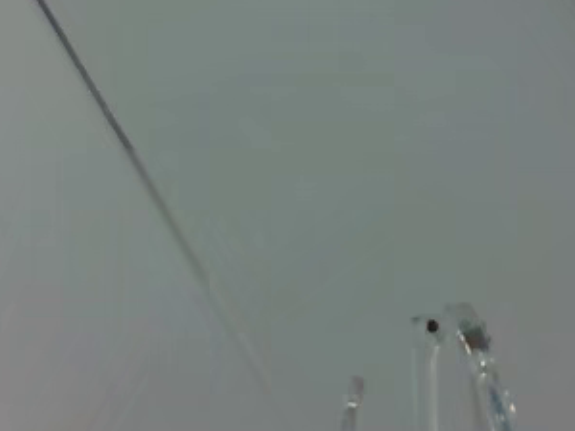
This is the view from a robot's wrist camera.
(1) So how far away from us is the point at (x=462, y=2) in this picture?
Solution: 0.809 m
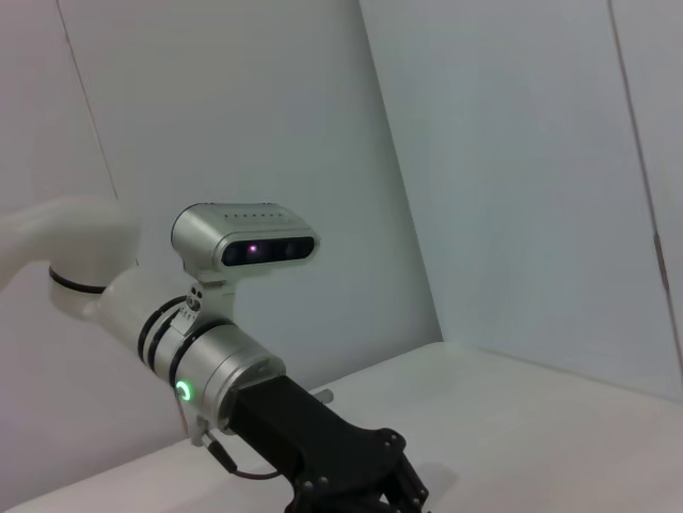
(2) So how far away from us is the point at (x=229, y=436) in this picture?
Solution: 0.779 m
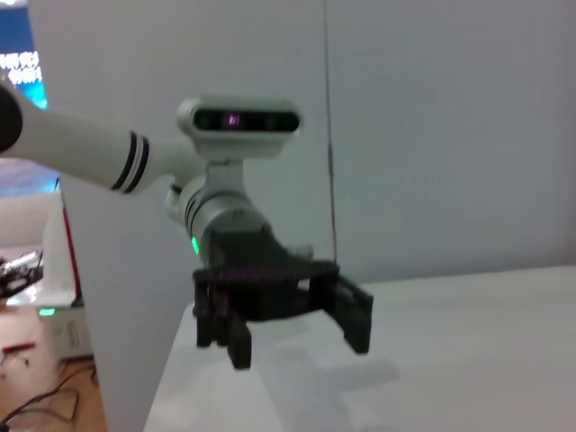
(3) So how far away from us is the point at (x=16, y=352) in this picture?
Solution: 2.086 m
